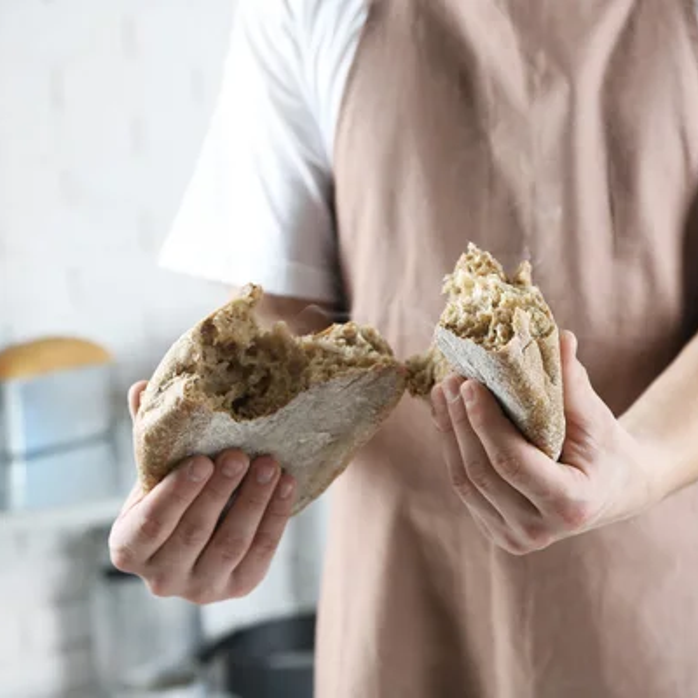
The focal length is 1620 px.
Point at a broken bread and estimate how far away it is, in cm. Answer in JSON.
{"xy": [267, 396], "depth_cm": 83.0}
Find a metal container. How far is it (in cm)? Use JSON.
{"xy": [37, 410], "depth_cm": 154.4}
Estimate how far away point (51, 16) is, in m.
1.658
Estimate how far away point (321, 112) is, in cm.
99.9
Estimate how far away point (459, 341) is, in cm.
78.7
